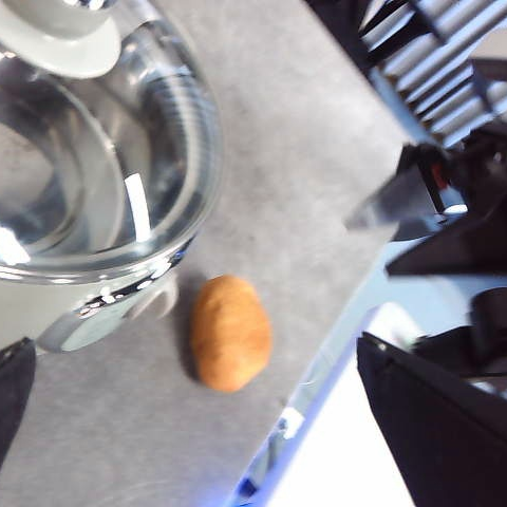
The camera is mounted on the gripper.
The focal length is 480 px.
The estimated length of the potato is 9.4 centimetres.
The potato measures 6.6 centimetres across.
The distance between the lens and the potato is 37.4 centimetres.
